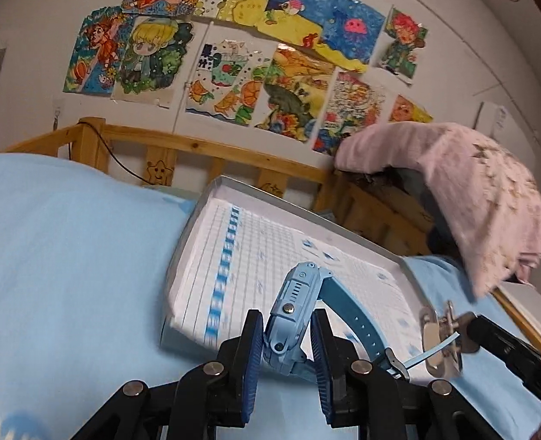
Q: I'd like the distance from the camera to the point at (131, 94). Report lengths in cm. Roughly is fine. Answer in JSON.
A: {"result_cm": 84}
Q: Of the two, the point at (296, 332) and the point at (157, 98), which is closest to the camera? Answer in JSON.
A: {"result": "point at (296, 332)"}
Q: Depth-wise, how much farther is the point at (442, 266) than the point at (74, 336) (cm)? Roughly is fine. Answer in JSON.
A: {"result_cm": 34}
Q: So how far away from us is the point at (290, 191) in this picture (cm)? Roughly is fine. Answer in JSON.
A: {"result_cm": 113}
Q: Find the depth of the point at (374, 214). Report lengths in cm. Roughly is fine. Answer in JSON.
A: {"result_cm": 91}
